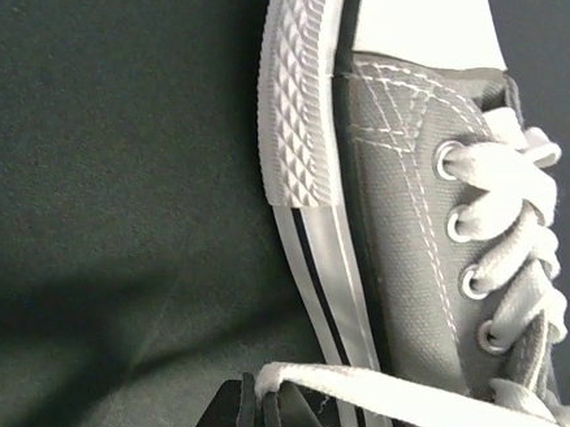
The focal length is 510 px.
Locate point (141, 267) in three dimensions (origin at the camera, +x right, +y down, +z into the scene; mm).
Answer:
(-32, 12, 111)

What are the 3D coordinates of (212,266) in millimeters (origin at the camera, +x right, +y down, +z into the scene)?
(-18, 13, 125)

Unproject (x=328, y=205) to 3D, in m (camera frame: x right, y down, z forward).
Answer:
(0.010, -0.002, 0.124)

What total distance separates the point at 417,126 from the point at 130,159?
0.212 feet

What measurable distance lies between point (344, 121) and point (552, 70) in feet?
0.80

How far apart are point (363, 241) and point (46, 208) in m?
0.07

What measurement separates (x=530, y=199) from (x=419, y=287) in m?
0.04

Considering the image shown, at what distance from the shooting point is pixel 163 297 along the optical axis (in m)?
0.11

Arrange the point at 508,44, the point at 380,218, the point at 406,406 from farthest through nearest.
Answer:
1. the point at 508,44
2. the point at 380,218
3. the point at 406,406

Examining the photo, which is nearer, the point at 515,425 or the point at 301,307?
the point at 515,425

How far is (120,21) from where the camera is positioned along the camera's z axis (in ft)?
0.37

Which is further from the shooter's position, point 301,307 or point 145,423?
point 301,307

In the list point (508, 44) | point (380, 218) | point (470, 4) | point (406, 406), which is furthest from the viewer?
point (508, 44)

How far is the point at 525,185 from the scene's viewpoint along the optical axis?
0.12 meters

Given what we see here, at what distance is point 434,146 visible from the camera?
11.9 centimetres

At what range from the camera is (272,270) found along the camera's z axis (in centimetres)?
13.9

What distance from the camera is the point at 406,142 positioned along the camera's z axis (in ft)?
0.39

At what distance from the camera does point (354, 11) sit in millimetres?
119

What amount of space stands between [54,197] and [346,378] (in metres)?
0.07

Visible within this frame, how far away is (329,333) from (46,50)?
0.321 ft

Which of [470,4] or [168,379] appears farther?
[470,4]

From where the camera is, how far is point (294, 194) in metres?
0.13

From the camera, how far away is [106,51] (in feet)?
0.36
